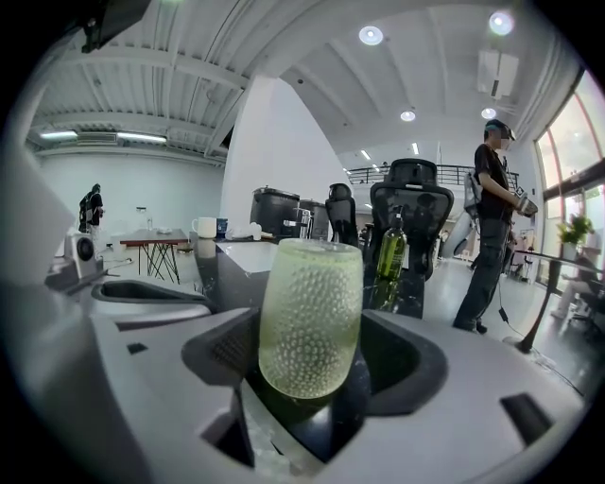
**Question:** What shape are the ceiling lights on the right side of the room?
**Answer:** Round

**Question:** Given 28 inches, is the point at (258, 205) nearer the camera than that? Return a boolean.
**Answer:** False

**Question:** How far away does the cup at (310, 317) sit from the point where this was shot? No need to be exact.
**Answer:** 3 inches.

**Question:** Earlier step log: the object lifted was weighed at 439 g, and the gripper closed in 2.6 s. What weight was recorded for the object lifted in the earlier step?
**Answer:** 439 g

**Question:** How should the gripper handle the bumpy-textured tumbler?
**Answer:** Grip it gently around its sides and keep it upright so it doesn't slip or break.

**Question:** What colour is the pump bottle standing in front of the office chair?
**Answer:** The bottle is green.

